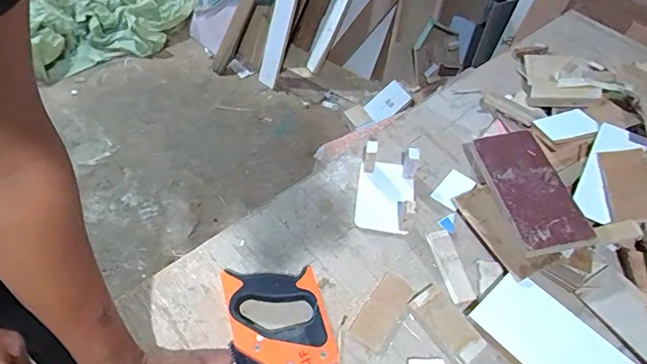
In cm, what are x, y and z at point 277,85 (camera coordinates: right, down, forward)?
(-19.4, -40.7, 185.8)

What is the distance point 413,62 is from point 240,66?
0.713 metres

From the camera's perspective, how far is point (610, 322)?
542mm

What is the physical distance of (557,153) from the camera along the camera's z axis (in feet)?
2.103

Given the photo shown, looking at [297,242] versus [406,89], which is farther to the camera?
[406,89]

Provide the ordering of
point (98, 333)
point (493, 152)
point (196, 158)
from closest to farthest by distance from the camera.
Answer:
point (98, 333), point (493, 152), point (196, 158)

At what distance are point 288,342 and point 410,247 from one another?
212mm

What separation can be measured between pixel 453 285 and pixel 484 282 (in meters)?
0.043

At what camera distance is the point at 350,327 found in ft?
1.750

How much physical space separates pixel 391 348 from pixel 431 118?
40.2 centimetres

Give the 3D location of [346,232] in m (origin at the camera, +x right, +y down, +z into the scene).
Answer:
(0.032, 0.071, 0.613)

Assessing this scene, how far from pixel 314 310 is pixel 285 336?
0.049 meters

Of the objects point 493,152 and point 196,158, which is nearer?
point 493,152

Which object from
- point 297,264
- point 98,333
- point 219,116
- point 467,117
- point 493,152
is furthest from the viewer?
point 219,116

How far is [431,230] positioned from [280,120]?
1.206 m

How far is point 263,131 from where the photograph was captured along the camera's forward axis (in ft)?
5.567

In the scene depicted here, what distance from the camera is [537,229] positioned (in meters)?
0.567

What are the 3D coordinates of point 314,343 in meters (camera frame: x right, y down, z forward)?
(-0.010, 0.184, 0.501)

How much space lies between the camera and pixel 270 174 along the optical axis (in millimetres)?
1584

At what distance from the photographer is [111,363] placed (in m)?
0.420

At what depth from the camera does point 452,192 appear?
2.139 feet

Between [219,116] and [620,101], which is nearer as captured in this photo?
[620,101]

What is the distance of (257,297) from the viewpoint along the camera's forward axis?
0.535m
